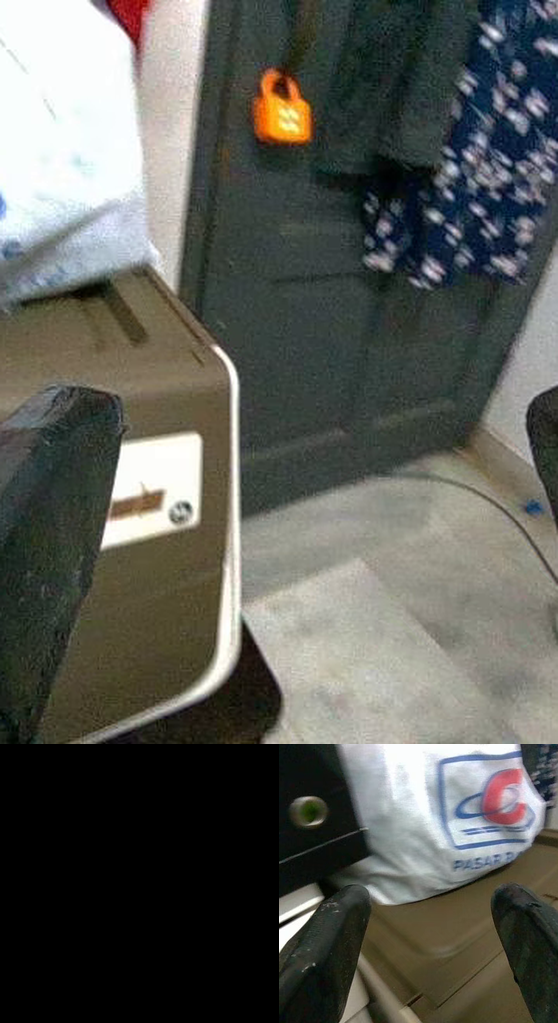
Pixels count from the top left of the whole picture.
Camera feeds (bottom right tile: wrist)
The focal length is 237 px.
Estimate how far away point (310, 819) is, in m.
0.202
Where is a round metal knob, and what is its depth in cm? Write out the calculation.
Location: (307, 810)
Endpoints: (289, 812), (328, 812)
Apparent size = 328 - 289 = 39 px
Actual size: about 3.1 cm
Distance = focal length * actual size / apparent size = 237 * 3.1 / 39 = 18.8 cm
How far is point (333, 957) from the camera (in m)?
0.062
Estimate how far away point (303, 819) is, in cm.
19.8
